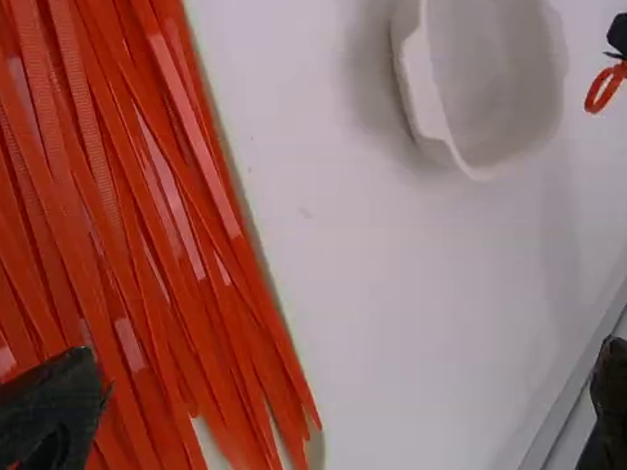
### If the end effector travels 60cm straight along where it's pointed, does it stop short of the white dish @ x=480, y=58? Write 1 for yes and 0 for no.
0

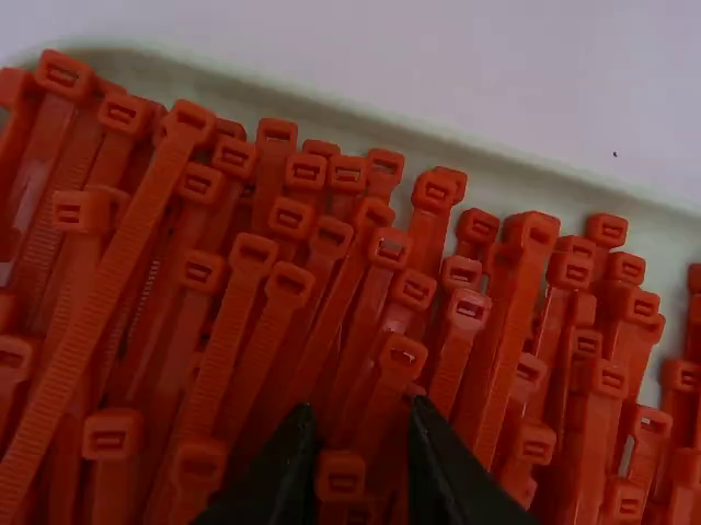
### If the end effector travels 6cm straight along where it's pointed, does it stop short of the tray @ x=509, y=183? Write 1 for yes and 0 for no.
0

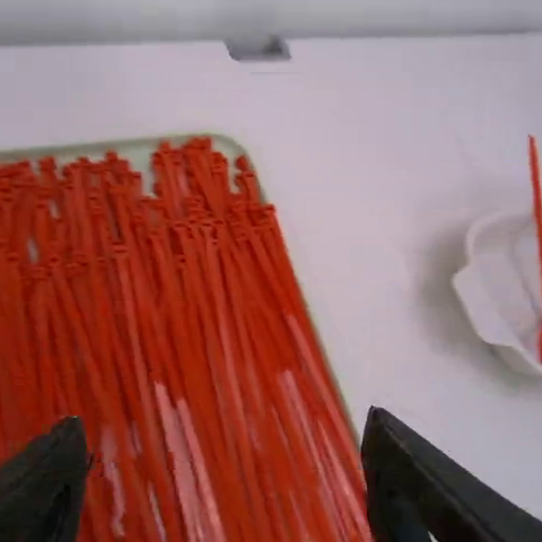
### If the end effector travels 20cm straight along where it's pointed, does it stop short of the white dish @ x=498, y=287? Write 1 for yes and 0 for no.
1

